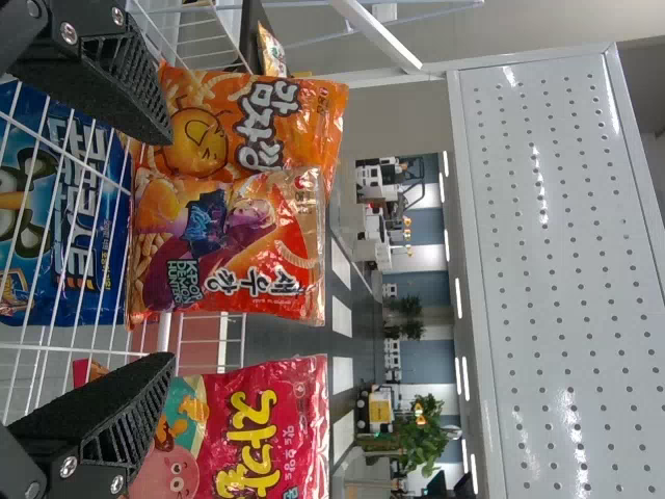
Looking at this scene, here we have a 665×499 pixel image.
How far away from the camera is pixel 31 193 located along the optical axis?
427 millimetres

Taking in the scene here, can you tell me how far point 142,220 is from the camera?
41.4cm

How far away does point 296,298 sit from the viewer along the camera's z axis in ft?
1.375

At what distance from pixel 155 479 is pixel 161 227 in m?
0.225

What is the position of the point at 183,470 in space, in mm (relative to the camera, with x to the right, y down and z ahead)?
(-128, 187, 338)

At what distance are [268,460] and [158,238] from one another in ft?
0.766

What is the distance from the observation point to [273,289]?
1.348ft

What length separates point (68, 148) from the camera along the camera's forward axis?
0.435 m

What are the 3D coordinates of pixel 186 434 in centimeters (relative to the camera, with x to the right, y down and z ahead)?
(-12.9, 16.0, 34.8)

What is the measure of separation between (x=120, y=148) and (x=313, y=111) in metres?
0.221

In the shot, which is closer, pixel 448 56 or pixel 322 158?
pixel 322 158

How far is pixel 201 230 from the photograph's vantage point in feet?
1.319

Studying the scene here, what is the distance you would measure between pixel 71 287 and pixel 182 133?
199mm

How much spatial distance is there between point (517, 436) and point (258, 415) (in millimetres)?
242

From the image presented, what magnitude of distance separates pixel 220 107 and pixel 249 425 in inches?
13.07

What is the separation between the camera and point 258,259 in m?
0.405

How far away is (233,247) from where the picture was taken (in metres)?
0.402

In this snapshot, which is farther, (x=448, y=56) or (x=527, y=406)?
(x=448, y=56)

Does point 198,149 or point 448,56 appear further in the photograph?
point 448,56

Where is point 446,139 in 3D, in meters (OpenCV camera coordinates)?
(0.656, -0.647, 2.461)

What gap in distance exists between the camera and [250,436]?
364mm
